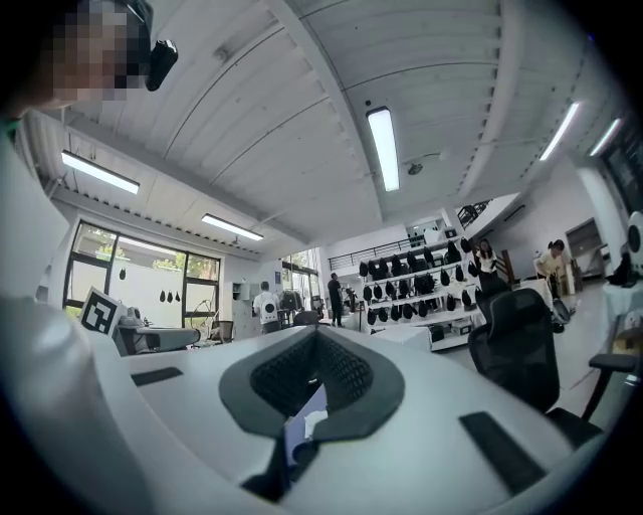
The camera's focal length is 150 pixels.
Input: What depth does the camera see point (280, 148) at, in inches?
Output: 60.2 in
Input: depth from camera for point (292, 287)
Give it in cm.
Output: 507.4 cm
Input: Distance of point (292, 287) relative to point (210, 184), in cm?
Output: 396.5 cm
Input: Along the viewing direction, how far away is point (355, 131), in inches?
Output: 48.5 in
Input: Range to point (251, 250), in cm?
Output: 444.1 cm
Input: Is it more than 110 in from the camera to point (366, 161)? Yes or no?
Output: No
